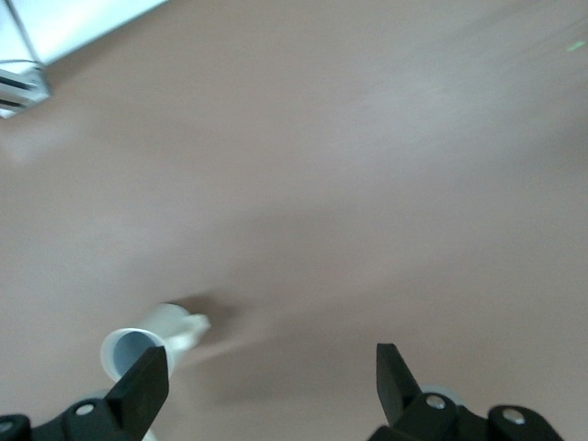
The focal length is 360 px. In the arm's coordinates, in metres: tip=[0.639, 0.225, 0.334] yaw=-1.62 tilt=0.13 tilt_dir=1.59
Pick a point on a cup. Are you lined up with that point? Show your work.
Cup: pixel (168, 326)
Where the gripper would land: (316, 234)
Offset right in the image ≈ -0.195 m
Offset up in the image ≈ -0.116 m
Image right, in the arm's axes = (cos(yaw), sin(yaw)) = (cos(-1.62), sin(-1.62)) = (-0.049, -0.999)
Image up, in the arm's axes = (-sin(yaw), cos(yaw)) = (0.999, -0.049)
Move = offset right × image right + offset up × image up = -0.195 × (-0.049, -0.999) + (-0.116) × (0.999, -0.049) = (-0.106, 0.200) m
Target = tip + move = (0.639, 0.225) + (-0.106, 0.200) = (0.533, 0.425) m
Length of the move = √((-0.106)² + 0.200²) = 0.226 m
Lined up (within 0.02 m)? 0.226 ≥ 0.02, so no
